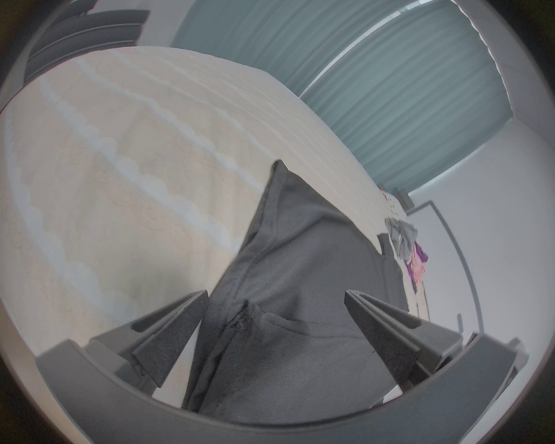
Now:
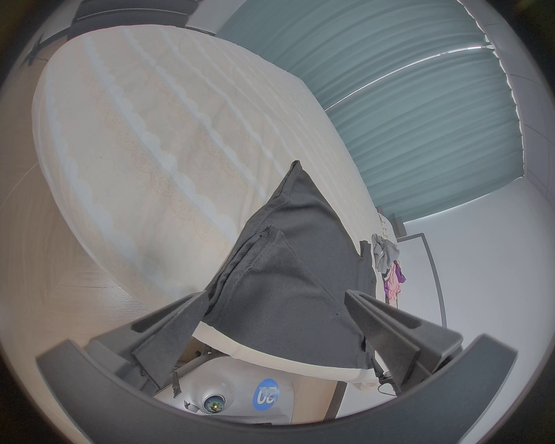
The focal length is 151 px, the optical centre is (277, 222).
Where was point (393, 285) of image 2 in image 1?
[417, 267]
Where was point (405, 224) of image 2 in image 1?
[410, 195]
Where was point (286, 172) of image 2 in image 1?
[264, 183]
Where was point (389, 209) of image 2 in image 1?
[391, 184]
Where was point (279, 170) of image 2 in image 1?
[252, 183]
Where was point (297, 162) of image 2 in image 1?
[279, 162]
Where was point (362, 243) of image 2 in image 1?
[380, 237]
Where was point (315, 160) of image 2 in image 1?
[304, 152]
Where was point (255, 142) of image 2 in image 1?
[202, 152]
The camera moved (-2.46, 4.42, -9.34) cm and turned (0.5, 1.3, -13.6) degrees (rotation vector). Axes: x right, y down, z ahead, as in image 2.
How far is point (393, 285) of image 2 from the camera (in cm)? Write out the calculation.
Same point in image 1: (417, 267)
Lens distortion: too large to triangulate
Estimated depth ~ 73.4 cm
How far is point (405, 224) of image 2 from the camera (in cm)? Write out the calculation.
Same point in image 1: (410, 195)
Lens distortion: too large to triangulate
Estimated depth ~ 165.4 cm
